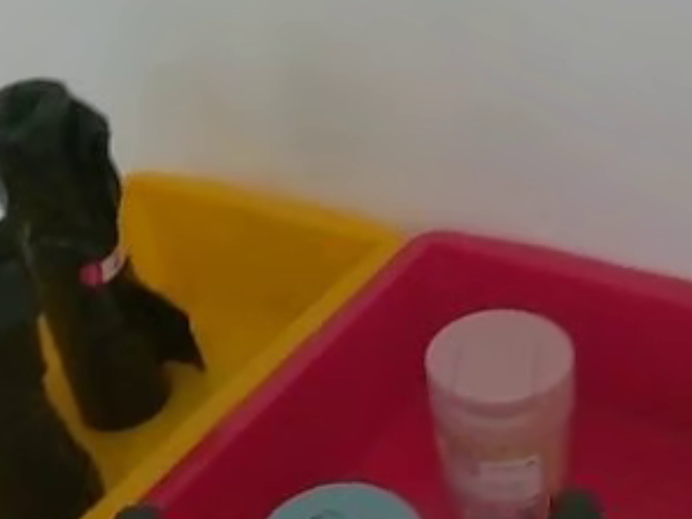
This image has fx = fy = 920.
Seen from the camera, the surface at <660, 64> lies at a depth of 0.328 m.
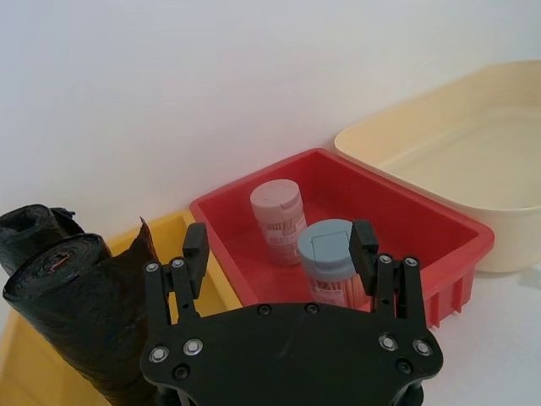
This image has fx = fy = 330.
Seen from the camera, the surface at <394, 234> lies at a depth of 0.355 m.
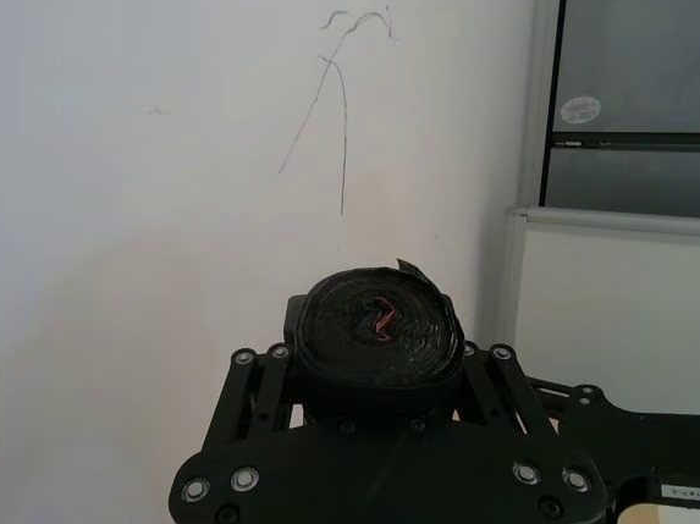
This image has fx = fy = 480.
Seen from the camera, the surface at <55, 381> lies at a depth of 0.202 m.
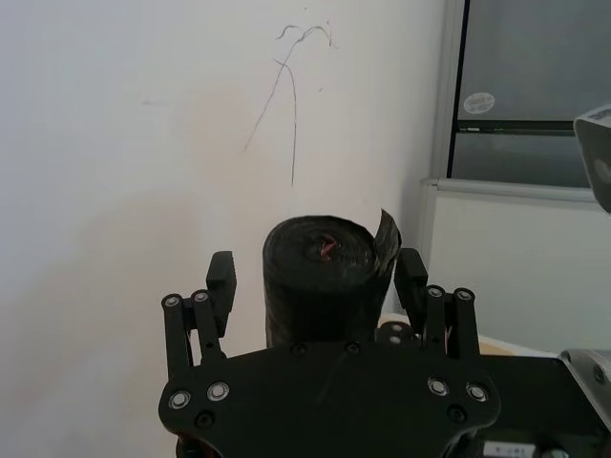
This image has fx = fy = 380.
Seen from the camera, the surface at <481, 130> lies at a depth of 1.163 m.
